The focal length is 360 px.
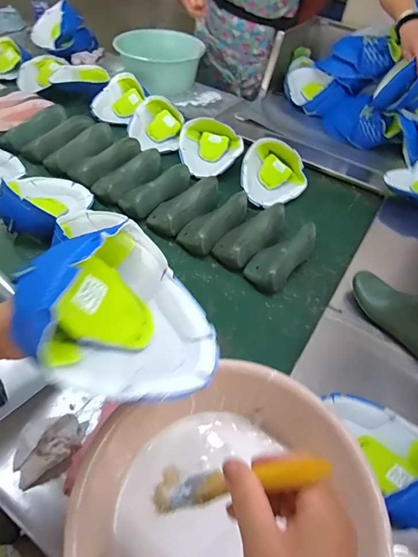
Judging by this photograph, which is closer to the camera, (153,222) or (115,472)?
(115,472)

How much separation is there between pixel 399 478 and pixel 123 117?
3.975ft

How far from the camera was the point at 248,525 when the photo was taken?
0.757ft

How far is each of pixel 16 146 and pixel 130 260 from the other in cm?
83.9

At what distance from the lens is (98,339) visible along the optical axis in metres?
0.334

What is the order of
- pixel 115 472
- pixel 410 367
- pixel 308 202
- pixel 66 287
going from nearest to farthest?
pixel 66 287 < pixel 115 472 < pixel 410 367 < pixel 308 202

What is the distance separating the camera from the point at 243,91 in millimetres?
1420

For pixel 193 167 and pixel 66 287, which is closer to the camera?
pixel 66 287

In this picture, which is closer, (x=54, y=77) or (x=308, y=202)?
(x=308, y=202)

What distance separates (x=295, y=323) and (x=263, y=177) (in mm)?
450

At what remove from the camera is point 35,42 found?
4.845 feet

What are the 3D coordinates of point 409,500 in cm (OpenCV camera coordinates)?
(23.8, 26.4, 43.1)

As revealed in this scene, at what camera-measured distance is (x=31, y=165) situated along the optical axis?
3.273ft

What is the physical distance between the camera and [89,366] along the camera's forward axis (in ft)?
1.017

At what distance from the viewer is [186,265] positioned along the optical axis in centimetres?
79.1

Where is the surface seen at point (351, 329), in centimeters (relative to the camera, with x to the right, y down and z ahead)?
(26.7, 9.7, 68.3)

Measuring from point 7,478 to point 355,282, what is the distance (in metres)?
0.658

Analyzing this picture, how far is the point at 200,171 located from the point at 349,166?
506 mm

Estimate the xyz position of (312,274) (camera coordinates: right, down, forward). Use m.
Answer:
(0.232, -0.010, 0.810)

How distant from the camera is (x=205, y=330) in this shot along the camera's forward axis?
0.420m

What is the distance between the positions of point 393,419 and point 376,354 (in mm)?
149

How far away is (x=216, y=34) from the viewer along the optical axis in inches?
52.34

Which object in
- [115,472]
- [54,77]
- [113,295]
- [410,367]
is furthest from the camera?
[54,77]
